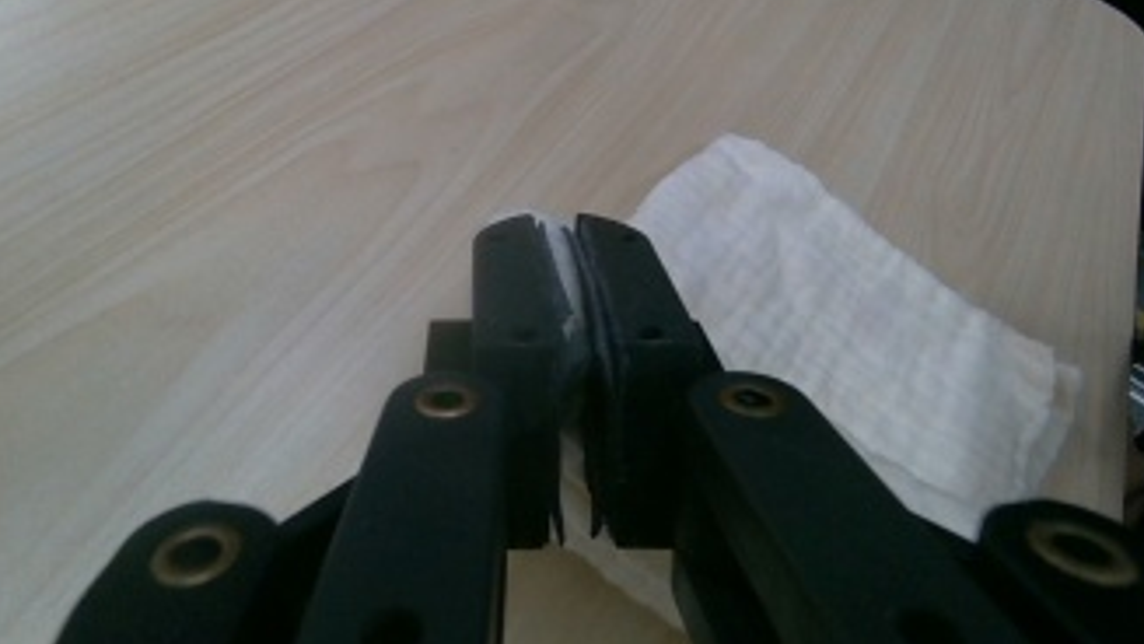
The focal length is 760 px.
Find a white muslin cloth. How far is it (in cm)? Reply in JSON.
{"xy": [942, 393], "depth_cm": 24.1}
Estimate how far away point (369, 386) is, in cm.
19.5
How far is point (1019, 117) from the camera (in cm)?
35.7
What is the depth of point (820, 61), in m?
0.340
